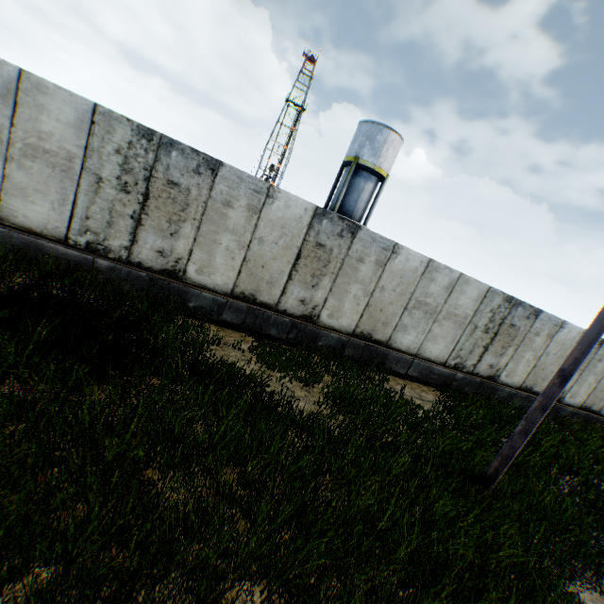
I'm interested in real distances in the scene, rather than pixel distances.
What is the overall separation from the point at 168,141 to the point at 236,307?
3.98 m

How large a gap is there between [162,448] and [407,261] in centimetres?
733

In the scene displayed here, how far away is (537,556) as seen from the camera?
4.39 metres

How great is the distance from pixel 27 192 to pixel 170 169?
2832 mm

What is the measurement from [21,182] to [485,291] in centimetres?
1202

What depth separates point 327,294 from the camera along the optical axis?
831 centimetres

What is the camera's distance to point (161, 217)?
6812 millimetres

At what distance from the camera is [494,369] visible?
10.6 meters

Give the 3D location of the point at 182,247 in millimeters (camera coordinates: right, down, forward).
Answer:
(-2814, -1279, 7117)

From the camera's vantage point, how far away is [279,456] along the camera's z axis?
4176mm

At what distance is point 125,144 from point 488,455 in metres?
10.4

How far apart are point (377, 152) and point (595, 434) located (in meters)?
21.9

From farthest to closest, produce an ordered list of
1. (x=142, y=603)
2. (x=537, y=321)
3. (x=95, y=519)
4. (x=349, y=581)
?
(x=537, y=321)
(x=349, y=581)
(x=95, y=519)
(x=142, y=603)

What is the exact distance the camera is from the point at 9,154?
19.3ft

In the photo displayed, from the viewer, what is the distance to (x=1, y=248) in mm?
6008

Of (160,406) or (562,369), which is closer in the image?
(160,406)

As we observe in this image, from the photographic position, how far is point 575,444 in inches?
401

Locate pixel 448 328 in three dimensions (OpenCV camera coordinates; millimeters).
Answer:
(4666, 855, 9602)

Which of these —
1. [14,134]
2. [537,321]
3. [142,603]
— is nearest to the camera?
[142,603]

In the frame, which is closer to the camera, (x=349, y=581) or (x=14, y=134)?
(x=349, y=581)

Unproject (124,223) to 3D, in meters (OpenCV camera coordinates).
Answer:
(-3.94, -1.75, 6.69)

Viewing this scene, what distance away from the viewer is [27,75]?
5562 millimetres
